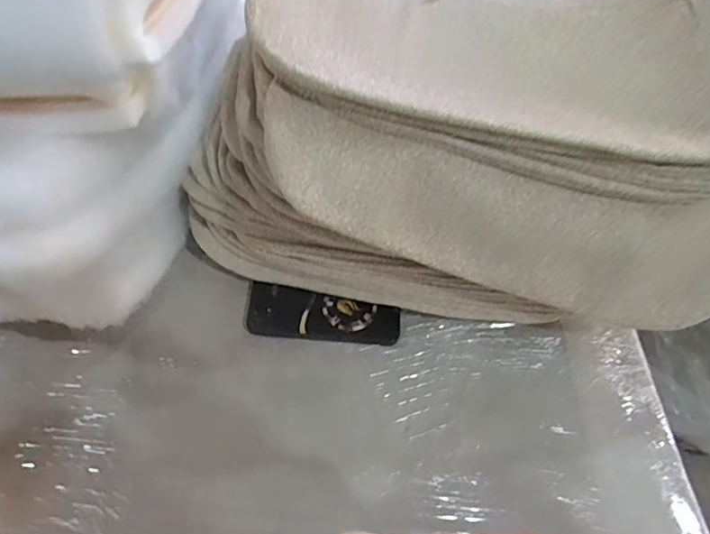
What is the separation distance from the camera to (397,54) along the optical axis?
0.471m

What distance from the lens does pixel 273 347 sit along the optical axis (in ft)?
1.789

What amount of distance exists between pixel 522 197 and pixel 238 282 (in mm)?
319

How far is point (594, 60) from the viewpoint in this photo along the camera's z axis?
515 mm

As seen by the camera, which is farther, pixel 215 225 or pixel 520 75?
pixel 215 225

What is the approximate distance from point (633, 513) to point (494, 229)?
30.7 cm

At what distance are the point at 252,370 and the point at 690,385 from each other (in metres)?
0.900

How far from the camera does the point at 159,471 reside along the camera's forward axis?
476 mm

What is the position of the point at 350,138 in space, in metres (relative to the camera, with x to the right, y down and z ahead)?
(-0.004, -0.098, 0.409)

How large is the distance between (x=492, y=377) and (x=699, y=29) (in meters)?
0.375

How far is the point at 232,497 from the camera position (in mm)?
468

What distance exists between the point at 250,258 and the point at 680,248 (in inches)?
15.85

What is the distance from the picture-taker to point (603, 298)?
478 mm

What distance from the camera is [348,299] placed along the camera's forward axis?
570 mm

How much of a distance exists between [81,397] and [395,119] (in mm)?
403

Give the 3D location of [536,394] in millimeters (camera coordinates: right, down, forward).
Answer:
(190, 136, 541)

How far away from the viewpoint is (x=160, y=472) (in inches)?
18.71

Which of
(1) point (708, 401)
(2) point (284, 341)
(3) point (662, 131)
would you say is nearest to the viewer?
(3) point (662, 131)

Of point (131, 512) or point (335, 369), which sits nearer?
point (131, 512)

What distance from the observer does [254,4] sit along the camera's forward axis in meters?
0.421

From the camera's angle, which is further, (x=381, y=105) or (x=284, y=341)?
(x=284, y=341)

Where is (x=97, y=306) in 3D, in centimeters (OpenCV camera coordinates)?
(-25.2, 3.9, 49.5)

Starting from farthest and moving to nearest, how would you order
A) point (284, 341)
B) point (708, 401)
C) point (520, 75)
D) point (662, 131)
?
1. point (708, 401)
2. point (284, 341)
3. point (520, 75)
4. point (662, 131)
